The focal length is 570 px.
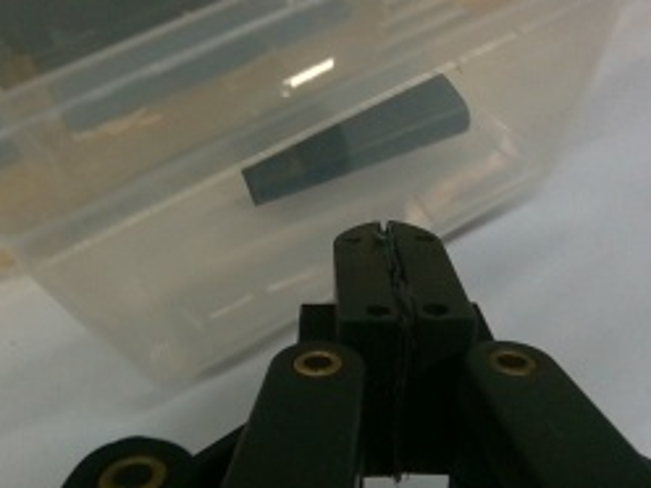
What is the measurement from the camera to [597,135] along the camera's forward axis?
182mm

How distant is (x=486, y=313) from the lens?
15.1 centimetres

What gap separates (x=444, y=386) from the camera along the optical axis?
79 mm

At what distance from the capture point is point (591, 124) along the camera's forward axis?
0.605ft

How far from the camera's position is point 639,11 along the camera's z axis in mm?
213

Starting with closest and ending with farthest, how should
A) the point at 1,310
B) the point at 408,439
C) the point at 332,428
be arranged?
the point at 332,428 → the point at 408,439 → the point at 1,310

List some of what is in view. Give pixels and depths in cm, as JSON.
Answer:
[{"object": "dark flat block", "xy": [358, 140], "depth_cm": 14.8}]

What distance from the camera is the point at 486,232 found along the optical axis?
0.544ft

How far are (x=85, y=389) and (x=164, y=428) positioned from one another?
2.6 centimetres

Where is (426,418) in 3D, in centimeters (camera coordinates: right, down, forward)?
(1.4, 2.5, 8.0)

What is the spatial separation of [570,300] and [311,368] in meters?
0.10

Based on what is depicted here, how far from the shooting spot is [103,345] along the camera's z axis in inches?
6.22

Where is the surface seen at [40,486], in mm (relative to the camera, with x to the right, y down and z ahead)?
(-70, 60, 138)

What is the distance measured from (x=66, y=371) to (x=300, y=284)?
0.07 metres

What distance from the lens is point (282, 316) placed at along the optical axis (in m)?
0.16

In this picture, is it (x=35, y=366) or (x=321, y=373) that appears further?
(x=35, y=366)

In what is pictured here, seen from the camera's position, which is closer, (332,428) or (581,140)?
(332,428)
